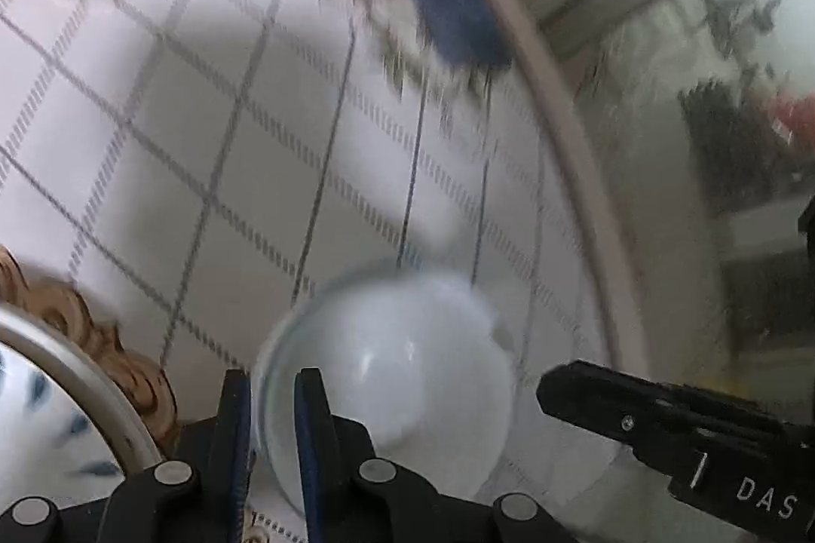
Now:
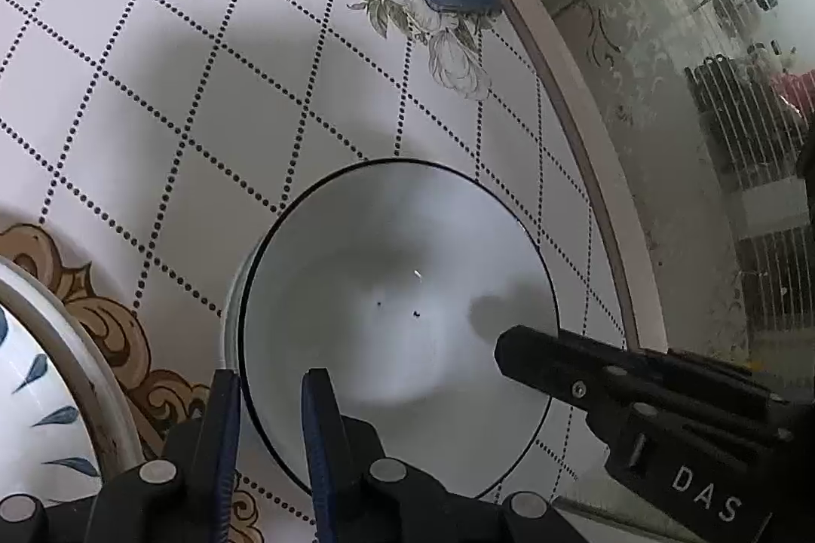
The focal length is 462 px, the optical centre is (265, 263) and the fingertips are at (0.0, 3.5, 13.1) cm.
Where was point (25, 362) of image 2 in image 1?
[60, 417]
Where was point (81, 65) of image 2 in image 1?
[104, 118]
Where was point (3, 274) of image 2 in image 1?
[36, 335]
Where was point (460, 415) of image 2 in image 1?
[441, 448]
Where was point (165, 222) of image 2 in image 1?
[191, 282]
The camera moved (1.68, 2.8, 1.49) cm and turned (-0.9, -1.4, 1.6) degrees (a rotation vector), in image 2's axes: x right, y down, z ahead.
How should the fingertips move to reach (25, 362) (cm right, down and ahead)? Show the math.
In image 1: (60, 417)
Lens distortion: too large to triangulate
Depth ≈ 16.8 cm
Right of the camera ≈ -9.8 cm
Down from the camera ≈ 4.1 cm
Offset = (right, down, depth) − fingertips = (-9.8, 4.1, 16.8) − (0.0, 3.5, 13.1) = (-9.8, 0.6, 3.7) cm
Is that point where the fingertips would close? no
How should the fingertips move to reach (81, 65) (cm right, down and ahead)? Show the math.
In image 1: (104, 118)
Lens distortion: too large to triangulate
Depth ≈ 23.2 cm
Right of the camera ≈ -10.5 cm
Down from the camera ≈ -11.3 cm
Offset = (right, down, depth) − fingertips = (-10.5, -11.3, 23.2) − (0.0, 3.5, 13.1) = (-10.5, -14.8, 10.1) cm
Is that point where the fingertips would close? no
